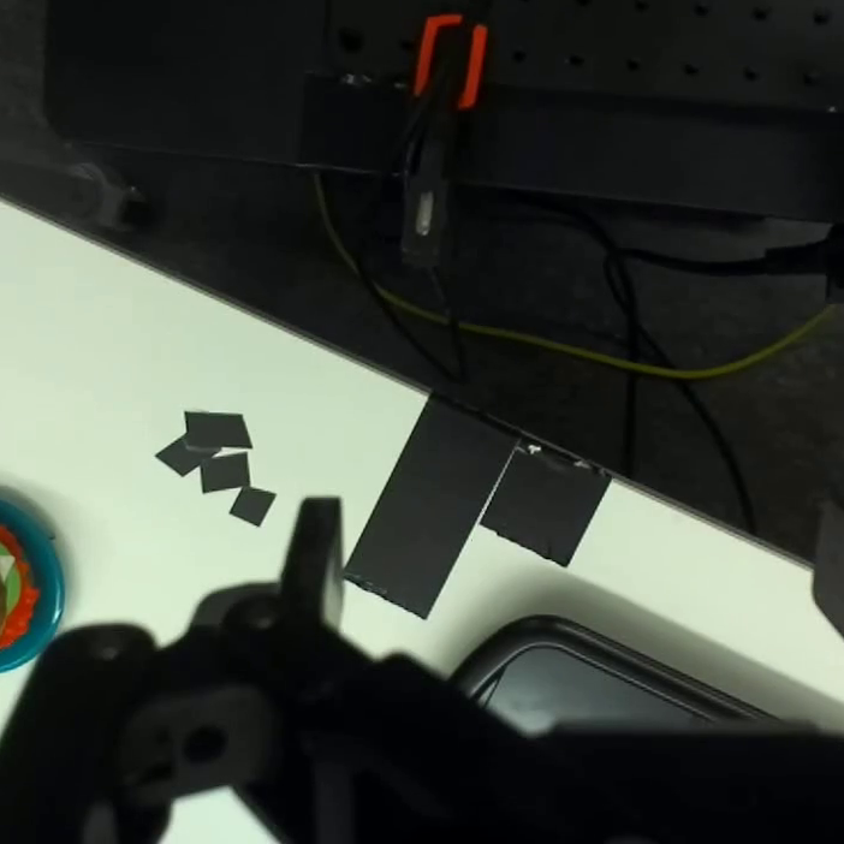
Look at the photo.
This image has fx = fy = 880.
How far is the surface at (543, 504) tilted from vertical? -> 89 degrees
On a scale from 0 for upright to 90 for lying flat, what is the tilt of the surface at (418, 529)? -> 90 degrees
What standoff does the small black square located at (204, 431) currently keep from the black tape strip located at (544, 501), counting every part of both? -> 0.13 meters
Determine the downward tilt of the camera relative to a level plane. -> 81 degrees
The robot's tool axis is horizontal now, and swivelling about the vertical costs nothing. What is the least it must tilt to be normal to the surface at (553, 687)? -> 84 degrees
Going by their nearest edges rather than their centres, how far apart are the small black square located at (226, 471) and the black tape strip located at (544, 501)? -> 0.12 meters
